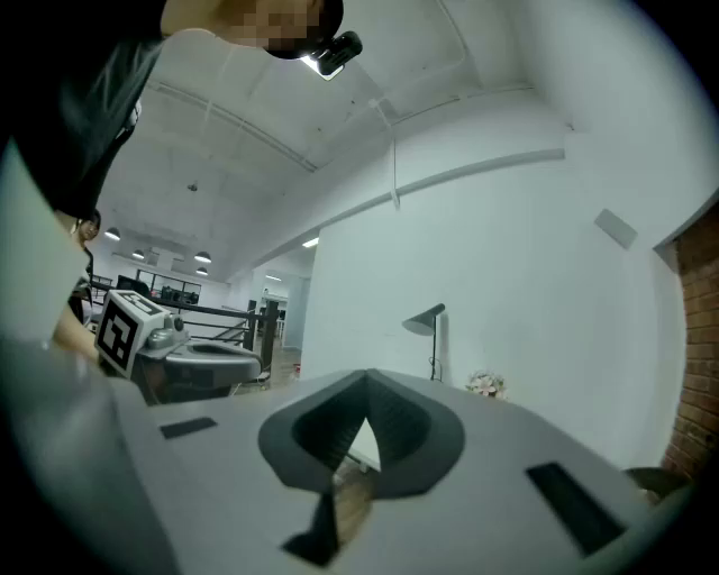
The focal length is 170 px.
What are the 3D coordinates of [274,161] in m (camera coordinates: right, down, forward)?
(-1.524, -2.146, 2.334)

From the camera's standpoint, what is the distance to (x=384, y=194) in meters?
1.281

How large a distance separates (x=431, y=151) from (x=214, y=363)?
1.599 metres

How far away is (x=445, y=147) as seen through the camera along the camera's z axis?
0.976m

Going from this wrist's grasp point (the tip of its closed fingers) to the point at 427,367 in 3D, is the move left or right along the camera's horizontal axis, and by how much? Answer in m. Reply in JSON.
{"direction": "right", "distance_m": 0.356}

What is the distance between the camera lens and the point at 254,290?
13.124ft

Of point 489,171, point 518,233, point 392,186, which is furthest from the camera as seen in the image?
point 392,186

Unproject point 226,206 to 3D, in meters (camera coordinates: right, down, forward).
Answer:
(-3.533, -2.062, 3.439)

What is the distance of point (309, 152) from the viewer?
2.152 metres

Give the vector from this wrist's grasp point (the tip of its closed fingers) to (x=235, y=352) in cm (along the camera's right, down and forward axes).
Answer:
(-13.2, 1.9, 4.6)

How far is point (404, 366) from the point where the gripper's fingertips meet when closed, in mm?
956

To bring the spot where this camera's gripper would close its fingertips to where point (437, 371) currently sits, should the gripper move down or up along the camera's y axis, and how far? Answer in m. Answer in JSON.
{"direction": "down", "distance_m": 0.396}

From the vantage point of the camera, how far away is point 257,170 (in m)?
2.496

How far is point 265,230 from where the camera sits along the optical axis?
132.81 inches

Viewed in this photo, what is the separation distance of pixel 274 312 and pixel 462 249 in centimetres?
258.2

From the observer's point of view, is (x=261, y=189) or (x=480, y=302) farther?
(x=261, y=189)

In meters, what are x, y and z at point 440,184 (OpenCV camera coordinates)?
(0.542, -0.710, 1.027)

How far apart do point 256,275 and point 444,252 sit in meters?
4.535

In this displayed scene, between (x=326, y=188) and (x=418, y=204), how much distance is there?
55.73 inches

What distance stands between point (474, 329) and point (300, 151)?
3.086 meters

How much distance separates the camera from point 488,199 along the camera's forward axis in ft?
2.618

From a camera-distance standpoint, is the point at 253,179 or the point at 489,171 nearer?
the point at 489,171

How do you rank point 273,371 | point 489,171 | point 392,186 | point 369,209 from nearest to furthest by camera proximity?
point 489,171
point 392,186
point 369,209
point 273,371

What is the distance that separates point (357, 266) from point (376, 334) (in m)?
0.560

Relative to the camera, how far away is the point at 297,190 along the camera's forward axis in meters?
2.733

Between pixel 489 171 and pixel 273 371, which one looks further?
pixel 273 371

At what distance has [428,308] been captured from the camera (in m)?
0.924
